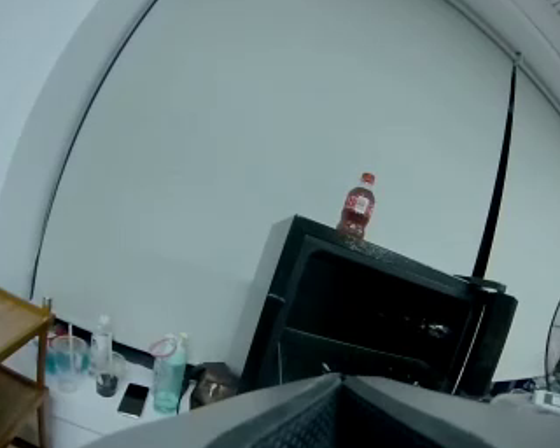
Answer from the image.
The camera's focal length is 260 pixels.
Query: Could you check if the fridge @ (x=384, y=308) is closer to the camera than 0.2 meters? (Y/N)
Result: N
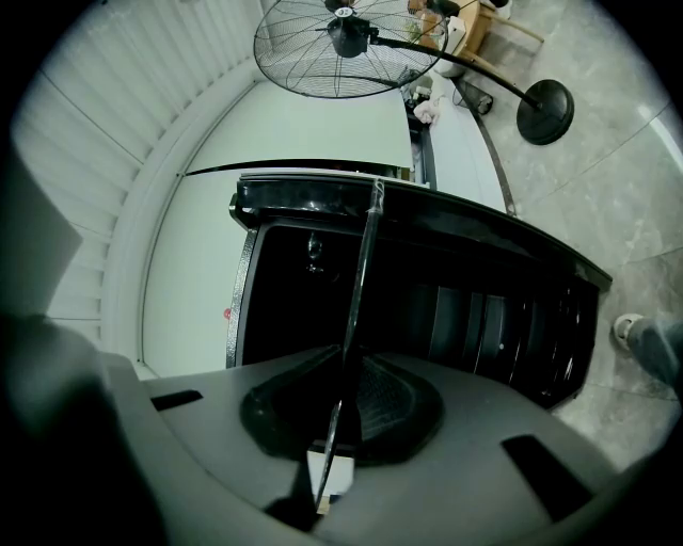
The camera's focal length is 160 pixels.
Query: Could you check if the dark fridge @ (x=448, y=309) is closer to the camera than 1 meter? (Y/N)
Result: Y
